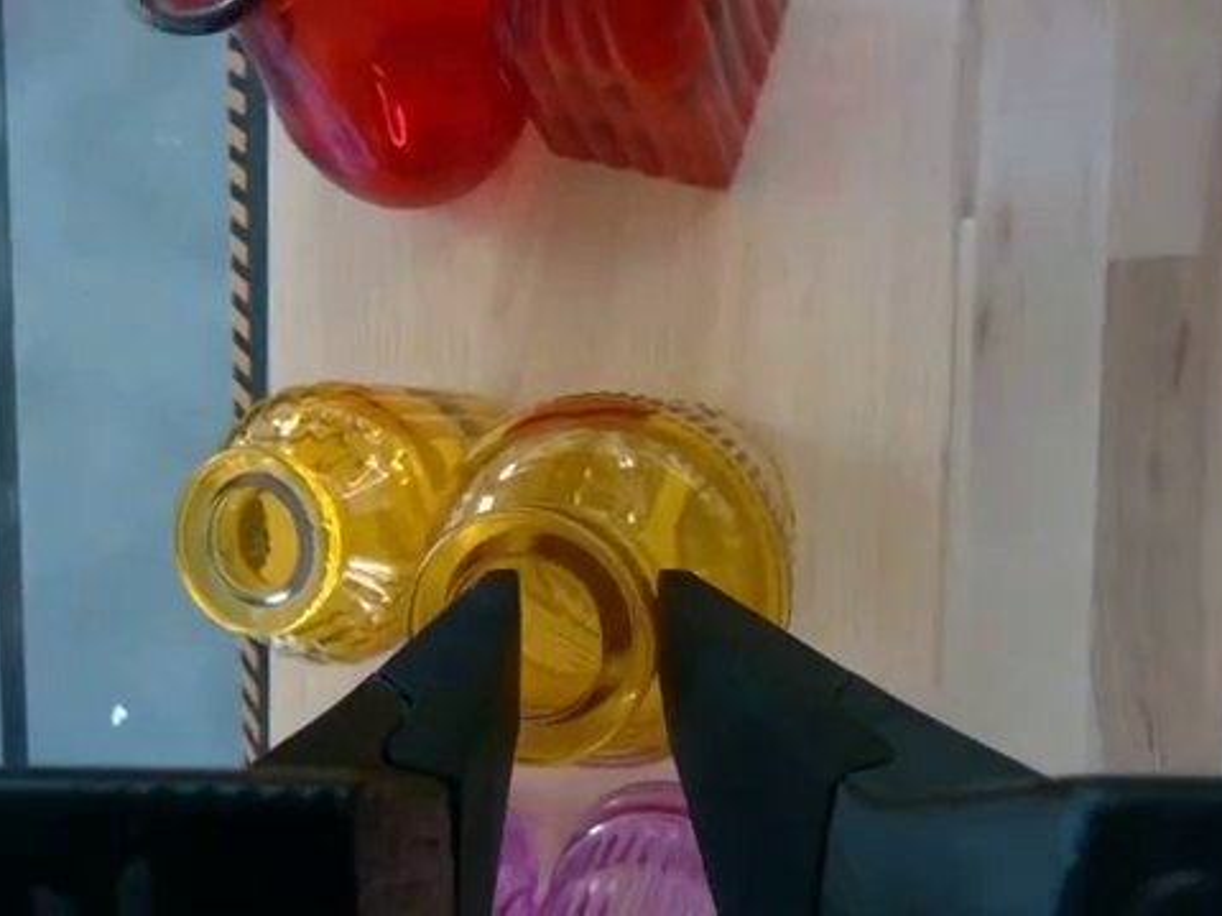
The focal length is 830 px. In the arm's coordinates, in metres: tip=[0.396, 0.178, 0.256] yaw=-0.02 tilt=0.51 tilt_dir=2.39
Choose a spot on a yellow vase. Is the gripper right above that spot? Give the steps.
Yellow vase: at (309, 506)
Going straight down, the gripper lands at: (606, 603)
Offset right in the picture ≈ -0.064 m
Offset up in the picture ≈ 0.011 m
Picture right, in the arm's axes = (cos(yaw), sin(yaw)) = (cos(-0.02), sin(-0.02)) = (1.000, -0.020)
Picture up, in the arm's axes = (-sin(yaw), cos(yaw)) = (0.020, 1.000)
Move = offset right × picture right + offset up × picture up = -0.064 × (1.000, -0.020) + 0.011 × (0.020, 1.000) = (-0.064, 0.012) m
New position = tip + move = (0.396, 0.178) + (-0.064, 0.012) = (0.332, 0.190) m
Distance to move = √((-0.064)² + 0.012²) = 0.065 m
Lined up (within 0.02 m)? 0.065 ≥ 0.02, so no
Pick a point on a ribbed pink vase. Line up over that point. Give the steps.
Ribbed pink vase: at (628, 873)
Going straight down, the gripper lands at: (606, 603)
Offset right in the picture ≈ -0.026 m (measured in the arm's xy plane; from this camera angle, the point appears right of the landing spot)
Offset up in the picture ≈ -0.094 m
Picture right, in the arm's axes = (cos(yaw), sin(yaw)) = (cos(-0.02), sin(-0.02)) = (1.000, -0.020)
Picture up, in the arm's axes = (-sin(yaw), cos(yaw)) = (0.020, 1.000)
Move = offset right × picture right + offset up × picture up = -0.026 × (1.000, -0.020) + (-0.094) × (0.020, 1.000) = (-0.028, -0.093) m
New position = tip + move = (0.396, 0.178) + (-0.028, -0.093) = (0.368, 0.085) m
Distance to move = √((-0.028)² + (-0.093)²) = 0.097 m
Lined up already (within 0.02 m)? 0.097 ≥ 0.02, so no
